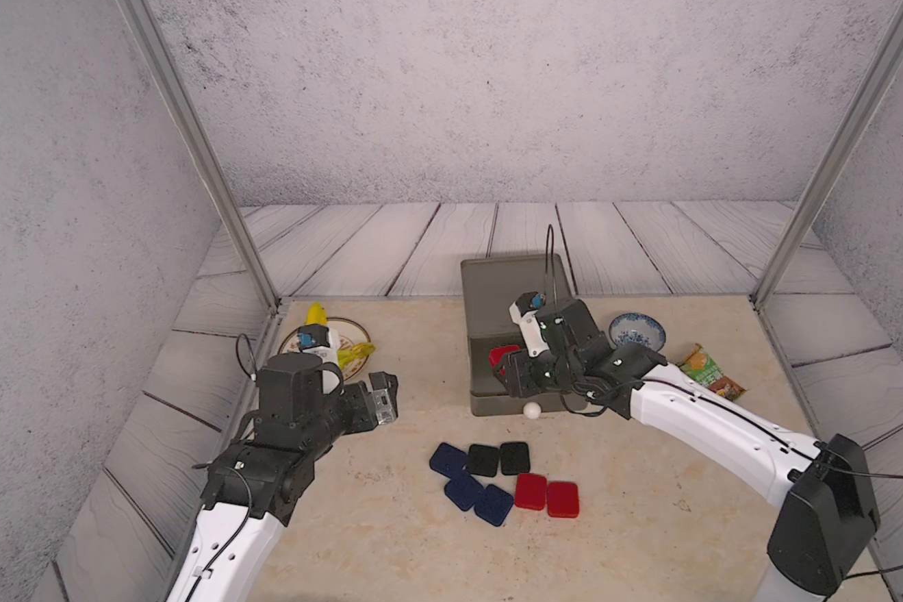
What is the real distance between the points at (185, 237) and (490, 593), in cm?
81.5
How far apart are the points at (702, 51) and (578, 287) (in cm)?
55.1
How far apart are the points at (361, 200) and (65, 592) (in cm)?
79.0
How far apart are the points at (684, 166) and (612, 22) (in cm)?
31.7
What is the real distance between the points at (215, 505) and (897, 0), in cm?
116.2
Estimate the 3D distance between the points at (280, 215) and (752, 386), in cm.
105.5
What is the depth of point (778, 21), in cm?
82.7
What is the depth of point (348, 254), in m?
1.181
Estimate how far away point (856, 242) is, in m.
0.957
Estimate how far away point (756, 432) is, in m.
0.502
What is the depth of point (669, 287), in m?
1.266
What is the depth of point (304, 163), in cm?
101.0
